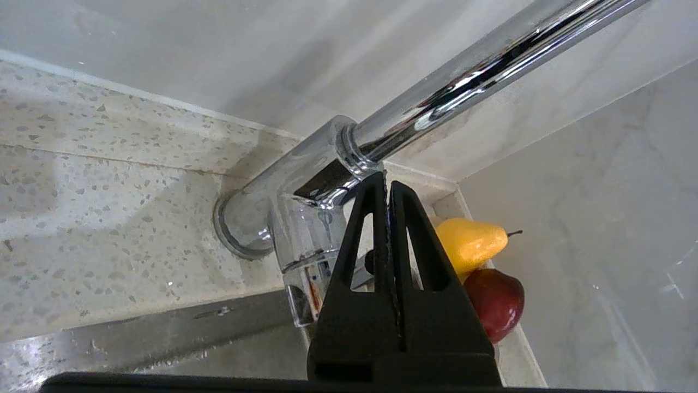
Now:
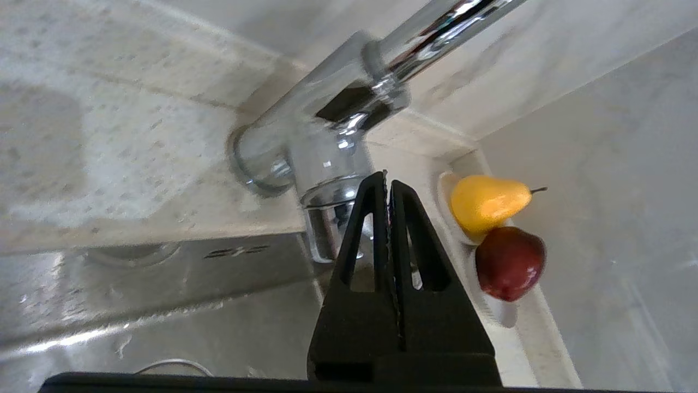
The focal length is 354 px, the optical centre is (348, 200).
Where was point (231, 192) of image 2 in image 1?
[216, 259]
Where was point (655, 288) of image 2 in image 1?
[629, 327]
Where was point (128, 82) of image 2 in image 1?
[119, 161]
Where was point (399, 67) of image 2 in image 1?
[372, 150]
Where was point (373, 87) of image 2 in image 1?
[349, 167]
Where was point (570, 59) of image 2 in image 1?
[538, 113]
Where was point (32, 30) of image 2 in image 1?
[31, 128]
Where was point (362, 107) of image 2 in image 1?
[341, 184]
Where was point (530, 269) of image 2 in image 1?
[510, 311]
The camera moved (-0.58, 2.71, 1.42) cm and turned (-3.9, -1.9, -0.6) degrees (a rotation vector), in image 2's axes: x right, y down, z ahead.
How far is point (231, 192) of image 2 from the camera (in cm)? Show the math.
In image 1: (216, 259)
Lens distortion: small
Corrected for the turn = (216, 259) rotated by (3.9, 1.9, 0.6) degrees = (230, 233)
Parallax in y = 233 - 192 = 41 px
Pixels from centre = 233 - 200 = 33 px
Depth = (focal length * move down - pixels from centre * move ahead) / parallax = (354 * 2.71 - 33 * 1.42) / 41 = (959.34 - 46.86) / 41 = 912.48 / 41 = 22.3 cm
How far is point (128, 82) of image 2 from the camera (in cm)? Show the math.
In image 1: (119, 161)
Lens distortion: small
Corrected for the turn = (119, 161) rotated by (3.9, 1.9, 0.6) degrees = (134, 135)
Parallax in y = 135 - 82 = 53 px
Pixels from centre = 135 - 200 = -65 px
Depth = (focal length * move down - pixels from centre * move ahead) / parallax = (354 * 2.71 - (-65) * 1.42) / 53 = (959.34 - (-92.3)) / 53 = 1051.64 / 53 = 19.8 cm
